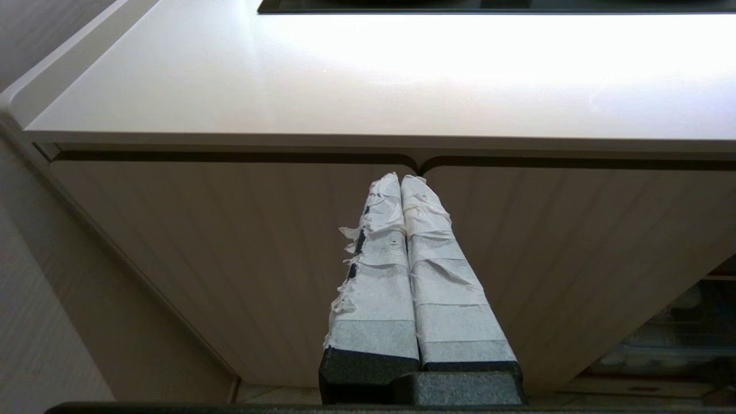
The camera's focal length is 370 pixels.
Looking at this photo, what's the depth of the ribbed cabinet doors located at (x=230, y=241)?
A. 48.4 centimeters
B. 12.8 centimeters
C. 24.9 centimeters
A
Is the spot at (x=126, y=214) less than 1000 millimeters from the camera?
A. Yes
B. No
A
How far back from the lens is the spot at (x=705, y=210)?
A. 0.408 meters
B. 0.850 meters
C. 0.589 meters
A
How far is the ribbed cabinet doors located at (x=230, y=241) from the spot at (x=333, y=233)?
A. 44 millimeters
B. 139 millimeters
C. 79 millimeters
B
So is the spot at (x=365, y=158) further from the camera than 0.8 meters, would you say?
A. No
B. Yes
A
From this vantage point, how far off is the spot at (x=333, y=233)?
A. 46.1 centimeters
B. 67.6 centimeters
A
